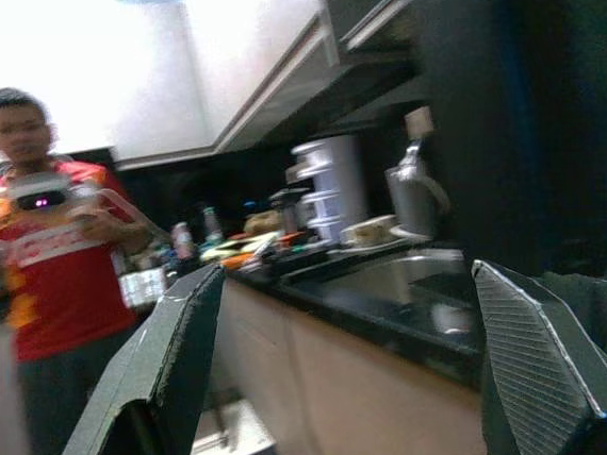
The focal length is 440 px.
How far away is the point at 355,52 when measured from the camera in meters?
1.021

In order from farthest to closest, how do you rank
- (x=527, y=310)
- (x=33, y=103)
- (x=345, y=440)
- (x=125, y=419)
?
(x=33, y=103), (x=345, y=440), (x=527, y=310), (x=125, y=419)

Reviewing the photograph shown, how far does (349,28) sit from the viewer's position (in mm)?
975

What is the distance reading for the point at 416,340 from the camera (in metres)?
0.590

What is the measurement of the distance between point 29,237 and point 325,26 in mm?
949

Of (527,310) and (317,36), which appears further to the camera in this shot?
(317,36)

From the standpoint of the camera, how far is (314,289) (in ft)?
3.217

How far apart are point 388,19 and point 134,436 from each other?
89.1 cm

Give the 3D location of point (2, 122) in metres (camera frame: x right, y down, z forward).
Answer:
(-0.796, -0.278, 1.126)

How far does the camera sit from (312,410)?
1114 millimetres

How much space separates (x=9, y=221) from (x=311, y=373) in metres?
0.900

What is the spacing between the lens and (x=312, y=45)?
1069 mm

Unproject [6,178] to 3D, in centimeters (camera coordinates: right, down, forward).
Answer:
(-82.9, -13.9, 119.2)

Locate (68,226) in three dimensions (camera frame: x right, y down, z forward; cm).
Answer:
(-65.3, -0.2, 119.4)

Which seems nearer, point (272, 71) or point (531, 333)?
point (531, 333)

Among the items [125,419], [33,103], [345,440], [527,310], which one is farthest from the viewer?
[33,103]

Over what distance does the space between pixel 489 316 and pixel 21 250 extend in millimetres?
1326

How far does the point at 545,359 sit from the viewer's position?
79 millimetres

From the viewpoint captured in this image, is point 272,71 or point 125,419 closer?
point 125,419

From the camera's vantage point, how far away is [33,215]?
1170 millimetres

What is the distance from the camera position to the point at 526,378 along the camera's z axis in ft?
0.279
